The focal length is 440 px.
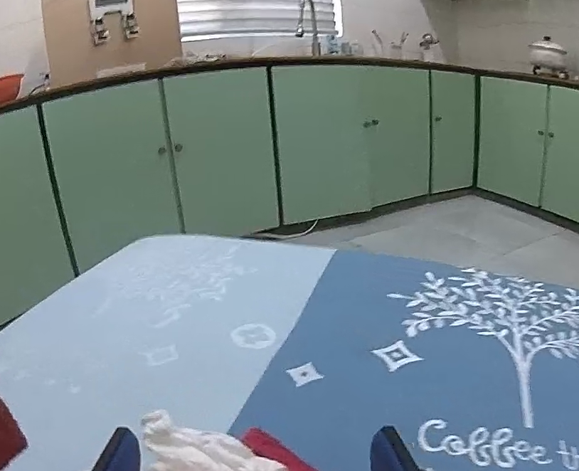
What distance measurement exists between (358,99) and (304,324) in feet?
5.628

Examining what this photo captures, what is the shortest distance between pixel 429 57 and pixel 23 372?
2.966 metres

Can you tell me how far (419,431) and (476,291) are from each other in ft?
0.580

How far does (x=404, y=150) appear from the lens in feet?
6.858

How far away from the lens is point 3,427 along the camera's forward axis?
0.470 feet

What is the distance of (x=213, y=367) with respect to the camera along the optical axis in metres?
0.277

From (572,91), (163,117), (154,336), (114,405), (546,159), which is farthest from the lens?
(546,159)

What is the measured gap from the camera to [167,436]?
5.13 inches

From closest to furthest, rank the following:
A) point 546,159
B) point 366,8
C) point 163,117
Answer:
point 163,117 → point 546,159 → point 366,8

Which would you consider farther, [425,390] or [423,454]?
[425,390]

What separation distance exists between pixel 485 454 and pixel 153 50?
5.745 ft

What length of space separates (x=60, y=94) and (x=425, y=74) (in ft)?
5.439

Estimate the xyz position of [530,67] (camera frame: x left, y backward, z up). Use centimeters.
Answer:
(-154.3, -237.4, 116.1)

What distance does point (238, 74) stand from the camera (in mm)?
1572

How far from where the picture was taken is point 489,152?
7.601ft

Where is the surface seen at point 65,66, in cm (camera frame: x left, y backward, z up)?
(81.8, -142.2, 68.9)

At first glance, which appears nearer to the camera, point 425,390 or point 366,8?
point 425,390

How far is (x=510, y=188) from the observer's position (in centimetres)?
225.5

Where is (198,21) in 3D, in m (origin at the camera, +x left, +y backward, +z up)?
(0.413, -1.937, 1.075)

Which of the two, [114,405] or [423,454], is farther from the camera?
[114,405]

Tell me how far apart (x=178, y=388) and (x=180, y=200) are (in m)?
1.398

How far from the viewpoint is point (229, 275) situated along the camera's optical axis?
0.406 m

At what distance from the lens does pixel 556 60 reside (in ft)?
6.436
